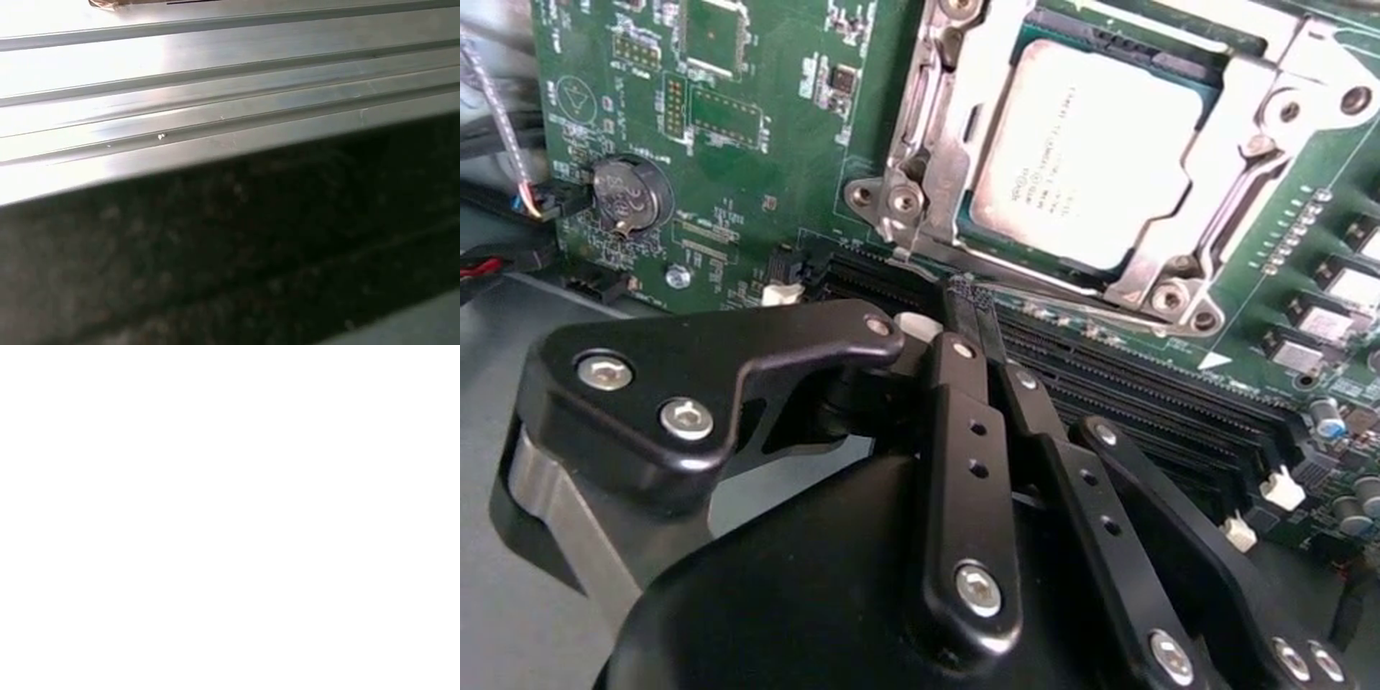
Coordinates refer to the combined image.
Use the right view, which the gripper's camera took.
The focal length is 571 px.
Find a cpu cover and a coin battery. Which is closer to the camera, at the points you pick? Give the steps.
Cpu cover: at (1179, 275), depth ≈ 13.7 cm
Coin battery: at (630, 194), depth ≈ 16.0 cm
Compare the depths: 13.7 < 16.0
Answer: cpu cover
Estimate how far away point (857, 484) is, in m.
0.082
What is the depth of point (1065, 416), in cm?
17.0
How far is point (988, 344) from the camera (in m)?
0.131
